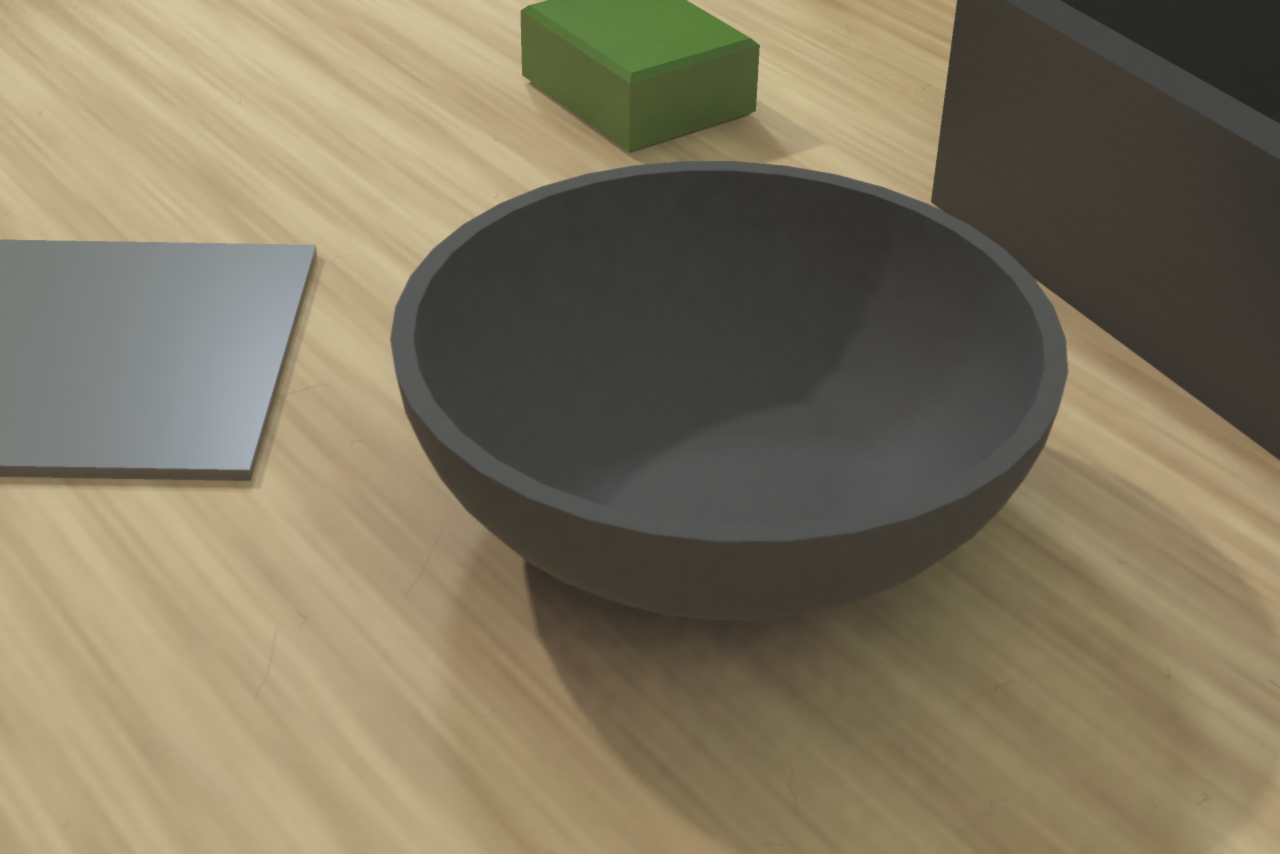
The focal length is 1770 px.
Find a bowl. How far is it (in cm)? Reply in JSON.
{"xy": [727, 383], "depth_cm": 26.9}
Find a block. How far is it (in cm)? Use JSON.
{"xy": [640, 66], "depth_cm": 32.8}
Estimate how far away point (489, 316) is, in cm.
25.6
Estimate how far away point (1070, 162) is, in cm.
28.5
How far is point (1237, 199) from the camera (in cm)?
25.5
